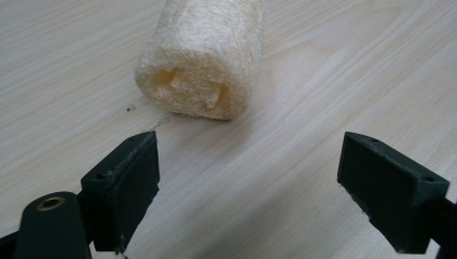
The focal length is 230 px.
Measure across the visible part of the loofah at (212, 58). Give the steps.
Physical span ≈ 6.0 cm
Edge pixels: (143, 55), (258, 61)
Span in the image = √((258 − 143)² + (61 − 55)²) = 115 px
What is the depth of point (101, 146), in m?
0.151
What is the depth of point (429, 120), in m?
0.150
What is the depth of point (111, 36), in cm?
19.8
